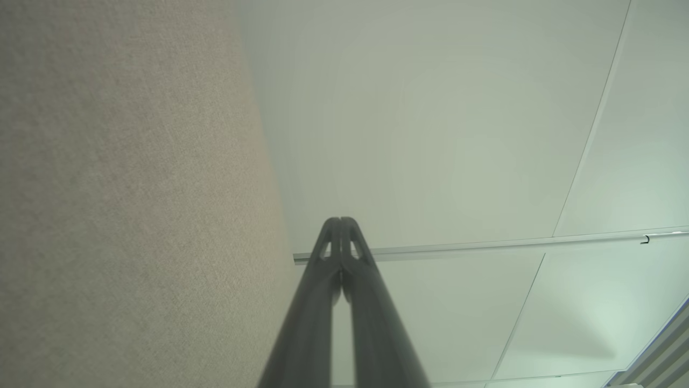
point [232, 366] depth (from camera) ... 10.7 in
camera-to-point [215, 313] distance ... 9.7 in
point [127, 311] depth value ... 6.2 in
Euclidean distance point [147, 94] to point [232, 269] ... 7.1 in
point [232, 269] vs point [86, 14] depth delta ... 5.8 in
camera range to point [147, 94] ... 7.0 in
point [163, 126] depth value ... 7.6 in
